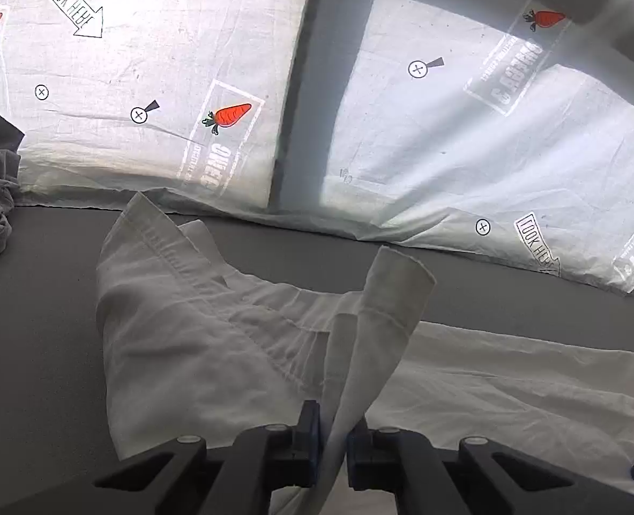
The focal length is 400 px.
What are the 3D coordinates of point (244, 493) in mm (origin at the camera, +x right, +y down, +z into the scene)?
(-14, 44, 67)

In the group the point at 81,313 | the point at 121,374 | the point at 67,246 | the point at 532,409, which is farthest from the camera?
the point at 67,246

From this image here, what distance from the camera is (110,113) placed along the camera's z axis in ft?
1.73

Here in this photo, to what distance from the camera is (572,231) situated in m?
0.66

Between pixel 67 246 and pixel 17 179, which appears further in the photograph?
pixel 17 179

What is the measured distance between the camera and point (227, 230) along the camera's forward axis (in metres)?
0.53

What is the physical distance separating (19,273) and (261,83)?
0.39 metres

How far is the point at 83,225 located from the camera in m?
0.48

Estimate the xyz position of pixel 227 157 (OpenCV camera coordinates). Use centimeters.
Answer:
(-12.9, -14.7, 56.5)

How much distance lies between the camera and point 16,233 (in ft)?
1.46

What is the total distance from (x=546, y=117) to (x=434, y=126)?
0.20m

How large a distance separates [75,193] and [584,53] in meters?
0.83

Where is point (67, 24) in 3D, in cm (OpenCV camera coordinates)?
(-36.5, -36.0, 43.6)

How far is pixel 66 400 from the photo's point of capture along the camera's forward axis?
0.25 m

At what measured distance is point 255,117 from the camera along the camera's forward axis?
21.09 inches

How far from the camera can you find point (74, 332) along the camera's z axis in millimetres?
311

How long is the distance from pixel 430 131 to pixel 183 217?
37.8 centimetres

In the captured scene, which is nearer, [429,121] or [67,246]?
[67,246]

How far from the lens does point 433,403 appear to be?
264 millimetres

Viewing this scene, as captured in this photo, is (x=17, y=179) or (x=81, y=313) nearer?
(x=81, y=313)

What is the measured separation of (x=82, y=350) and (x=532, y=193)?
27.12 inches

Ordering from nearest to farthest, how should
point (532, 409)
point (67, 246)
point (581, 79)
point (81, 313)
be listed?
point (532, 409) → point (81, 313) → point (67, 246) → point (581, 79)

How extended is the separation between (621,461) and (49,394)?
1.511ft
